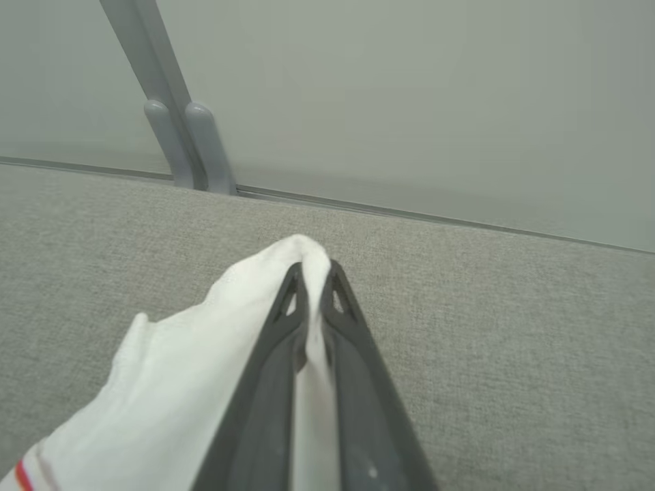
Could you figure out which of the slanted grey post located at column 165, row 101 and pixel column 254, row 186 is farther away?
pixel column 254, row 186

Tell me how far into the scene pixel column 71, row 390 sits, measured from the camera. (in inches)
5.7

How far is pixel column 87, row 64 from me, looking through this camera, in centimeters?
41.7

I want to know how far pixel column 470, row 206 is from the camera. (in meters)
0.457

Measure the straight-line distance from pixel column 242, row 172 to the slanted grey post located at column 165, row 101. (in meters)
0.149

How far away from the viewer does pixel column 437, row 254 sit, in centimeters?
19.8

